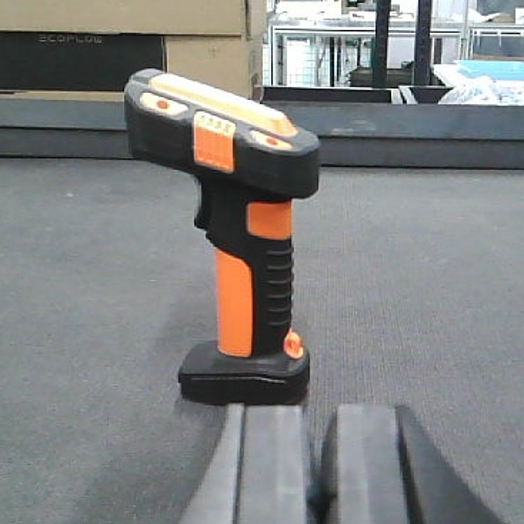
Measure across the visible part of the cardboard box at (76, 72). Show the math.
Real size ≈ 8.3 cm
Edge pixels: (76, 97), (77, 34)
Size in pixels = √((77 - 76)² + (97 - 34)²) = 63 px
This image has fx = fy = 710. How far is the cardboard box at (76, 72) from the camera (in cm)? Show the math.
Depth = focal length · real size / size in pixels = 710 · 8.3 / 63 = 93.5 cm
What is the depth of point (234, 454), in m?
0.099
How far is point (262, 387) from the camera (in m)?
0.410
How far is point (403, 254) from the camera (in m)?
0.656
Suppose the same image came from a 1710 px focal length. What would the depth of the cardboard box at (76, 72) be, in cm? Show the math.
Depth = focal length · real size / size in pixels = 1710 · 8.3 / 63 = 225.3 cm
